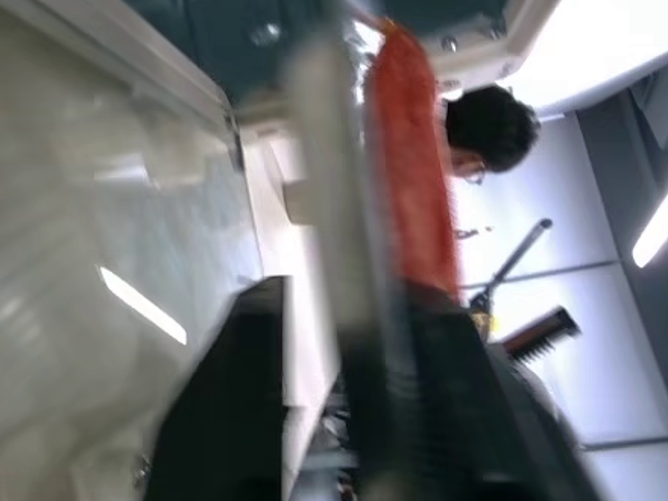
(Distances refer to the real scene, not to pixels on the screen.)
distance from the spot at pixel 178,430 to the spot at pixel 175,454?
0.3 cm.
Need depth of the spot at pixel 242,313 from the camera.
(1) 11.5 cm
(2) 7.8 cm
2
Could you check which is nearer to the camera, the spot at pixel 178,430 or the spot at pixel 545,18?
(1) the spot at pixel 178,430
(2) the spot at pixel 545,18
1
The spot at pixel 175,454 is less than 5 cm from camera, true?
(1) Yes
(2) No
2
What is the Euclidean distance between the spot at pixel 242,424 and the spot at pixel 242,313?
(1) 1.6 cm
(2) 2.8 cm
1
